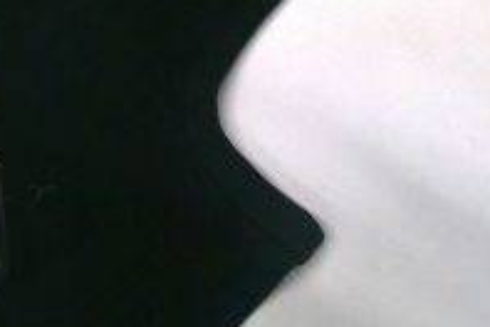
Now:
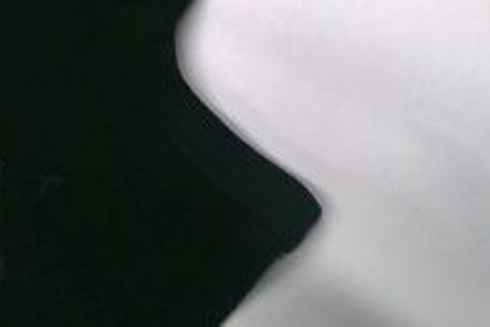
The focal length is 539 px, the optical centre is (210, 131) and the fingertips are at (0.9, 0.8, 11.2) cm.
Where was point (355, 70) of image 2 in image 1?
[352, 134]
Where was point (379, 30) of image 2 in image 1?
[371, 105]
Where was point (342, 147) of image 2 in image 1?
[342, 190]
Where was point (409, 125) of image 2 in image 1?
[392, 177]
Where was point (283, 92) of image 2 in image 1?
[297, 148]
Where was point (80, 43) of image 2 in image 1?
[141, 99]
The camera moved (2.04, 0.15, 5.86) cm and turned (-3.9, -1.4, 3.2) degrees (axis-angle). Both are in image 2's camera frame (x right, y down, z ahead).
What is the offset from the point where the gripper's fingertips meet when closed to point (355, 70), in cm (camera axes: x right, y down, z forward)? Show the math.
In image 1: (352, 134)
Lens distortion: small
With the camera's turn undone = (352, 134) rotated by (3.9, 1.4, -3.2) degrees = (365, 89)
Shift in y = 89 − 70 = 19 px
Pixels from centre = 89 − 131 = -42 px
Depth = (focal length × move down − pixels from centre × move ahead) ÷ shift = (539 × 0.15 − (-42) × 5.86) ÷ 19 = (80.85 − (-246.12)) ÷ 19 = 326.97 ÷ 19 = 17.2 cm
Right of the camera = (x − centre x) × depth ÷ focal length = (355 − 210) × 17.2 ÷ 539 = 4.6 cm
Down from the camera = (y − centre y) × depth ÷ focal length = (70 − 131) × 17.2 ÷ 539 = -1.9 cm
Offset = (right, down, depth) − fingertips = (4.6, -1.9, 17.2) − (0.9, 0.8, 11.2) = (3.7, -2.7, 6.0) cm
Between the fingers? no
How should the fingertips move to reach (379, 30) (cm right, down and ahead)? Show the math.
In image 1: (371, 105)
Lens distortion: small
With the camera's turn undone = (371, 105) rotated by (3.9, 1.4, -3.2) degrees = (384, 58)
Shift in y = 58 − 30 = 28 px
Pixels from centre = 58 − 131 = -73 px
Depth = (focal length × move down − pixels from centre × move ahead) ÷ shift = (539 × 0.15 − (-73) × 5.86) ÷ 28 = (80.85 − (-427.78)) ÷ 28 = 508.63 ÷ 28 = 18.2 cm
Right of the camera = (x − centre x) × depth ÷ focal length = (379 − 210) × 18.2 ÷ 539 = 5.7 cm
Down from the camera = (y − centre y) × depth ÷ focal length = (30 − 131) × 18.2 ÷ 539 = -3.4 cm
Offset = (right, down, depth) − fingertips = (5.7, -3.4, 18.2) − (0.9, 0.8, 11.2) = (4.8, -4.2, 7.0) cm
Between the fingers? no
